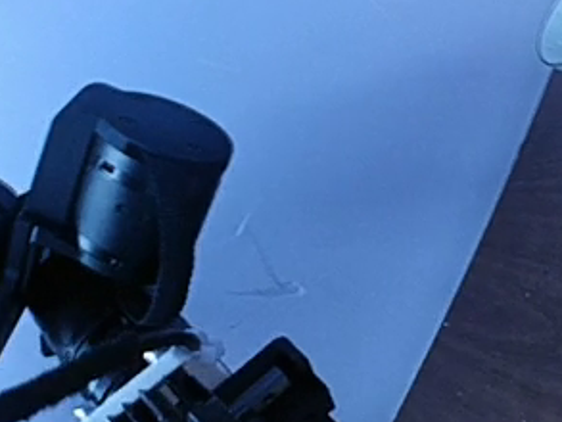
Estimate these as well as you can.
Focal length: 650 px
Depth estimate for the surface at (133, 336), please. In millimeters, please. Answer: Approx. 244 mm.
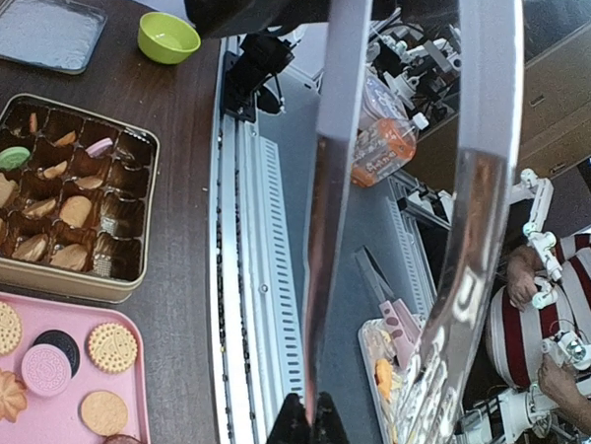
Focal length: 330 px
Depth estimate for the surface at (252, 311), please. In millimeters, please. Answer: Approx. 392 mm.
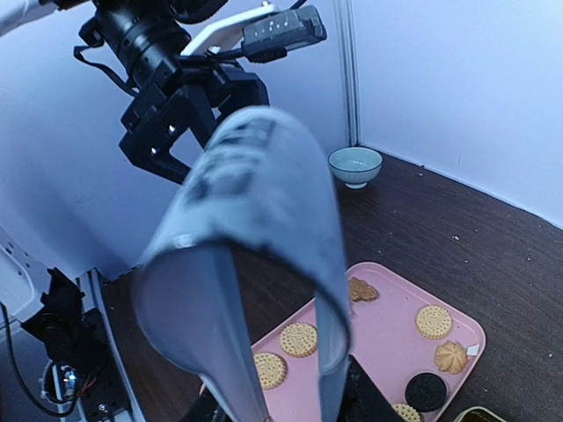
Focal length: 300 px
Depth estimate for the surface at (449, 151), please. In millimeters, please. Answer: Approx. 596 mm.
